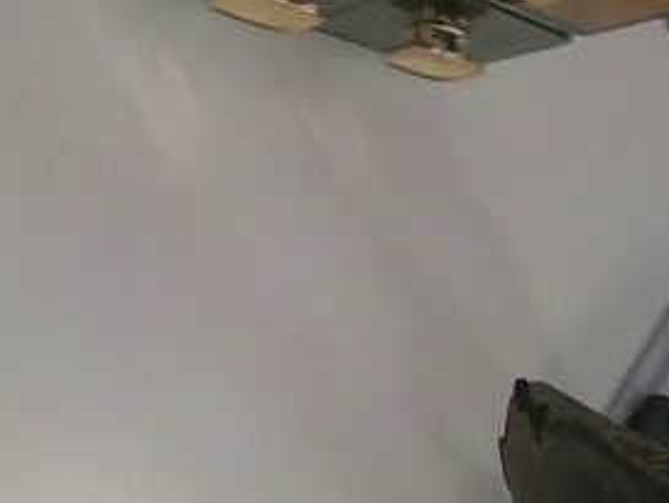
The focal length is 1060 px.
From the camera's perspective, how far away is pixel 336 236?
1.394 ft

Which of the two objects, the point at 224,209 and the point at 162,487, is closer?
the point at 162,487

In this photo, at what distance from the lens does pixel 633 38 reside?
1.850 feet

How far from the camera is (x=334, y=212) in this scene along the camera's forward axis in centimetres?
42.6

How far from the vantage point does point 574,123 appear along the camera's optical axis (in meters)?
0.529

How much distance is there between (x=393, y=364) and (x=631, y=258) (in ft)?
0.563

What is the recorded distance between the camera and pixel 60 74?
34.9 cm

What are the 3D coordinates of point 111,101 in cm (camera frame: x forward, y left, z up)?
(36.1, 7.8, 5.2)

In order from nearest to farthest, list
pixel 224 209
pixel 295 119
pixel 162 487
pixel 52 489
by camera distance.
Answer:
1. pixel 52 489
2. pixel 162 487
3. pixel 224 209
4. pixel 295 119

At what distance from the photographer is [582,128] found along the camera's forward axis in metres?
0.532

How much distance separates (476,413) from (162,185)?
184 millimetres

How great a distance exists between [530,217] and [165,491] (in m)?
0.226

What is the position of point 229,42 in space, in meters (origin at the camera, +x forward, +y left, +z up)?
(0.396, 0.041, 0.078)

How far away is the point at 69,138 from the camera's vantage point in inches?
13.75

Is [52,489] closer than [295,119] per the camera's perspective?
Yes

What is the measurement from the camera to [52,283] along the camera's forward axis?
342 mm

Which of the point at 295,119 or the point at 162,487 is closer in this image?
the point at 162,487

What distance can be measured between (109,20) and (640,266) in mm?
316

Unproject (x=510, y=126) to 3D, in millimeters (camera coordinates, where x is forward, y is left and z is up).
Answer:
(498, -78, 57)

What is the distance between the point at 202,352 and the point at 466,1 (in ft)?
0.507

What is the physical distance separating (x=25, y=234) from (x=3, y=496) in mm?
86

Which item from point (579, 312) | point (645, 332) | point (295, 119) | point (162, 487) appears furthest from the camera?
point (645, 332)

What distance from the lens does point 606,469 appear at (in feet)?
0.374
